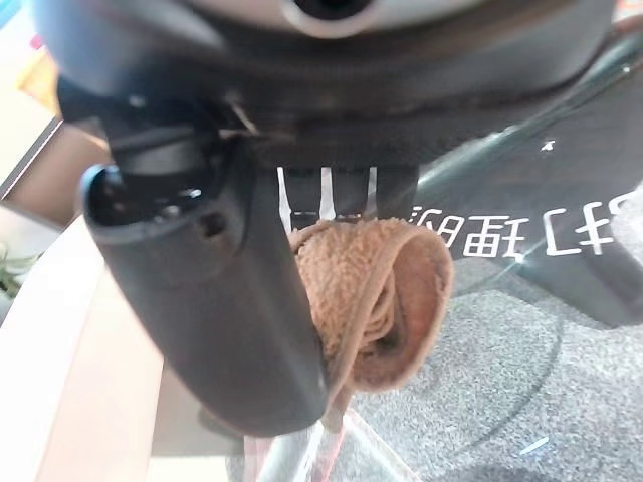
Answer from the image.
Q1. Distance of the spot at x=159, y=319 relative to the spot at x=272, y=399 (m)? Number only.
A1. 0.033

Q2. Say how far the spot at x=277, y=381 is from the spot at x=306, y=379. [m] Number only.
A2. 0.008

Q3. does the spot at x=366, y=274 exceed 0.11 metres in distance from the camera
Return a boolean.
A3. False

